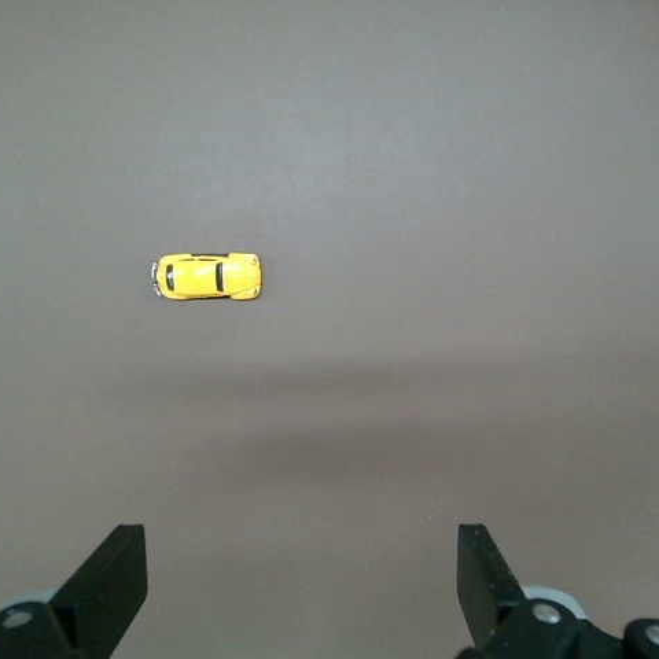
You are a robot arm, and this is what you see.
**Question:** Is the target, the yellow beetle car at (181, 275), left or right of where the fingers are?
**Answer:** left

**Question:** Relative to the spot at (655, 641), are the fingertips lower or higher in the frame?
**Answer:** higher

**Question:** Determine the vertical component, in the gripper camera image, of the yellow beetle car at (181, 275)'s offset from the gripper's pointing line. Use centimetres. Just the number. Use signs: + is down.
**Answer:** -9.0

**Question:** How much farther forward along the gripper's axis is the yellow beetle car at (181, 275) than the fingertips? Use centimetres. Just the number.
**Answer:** 37.4

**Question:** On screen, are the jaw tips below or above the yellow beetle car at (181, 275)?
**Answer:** below

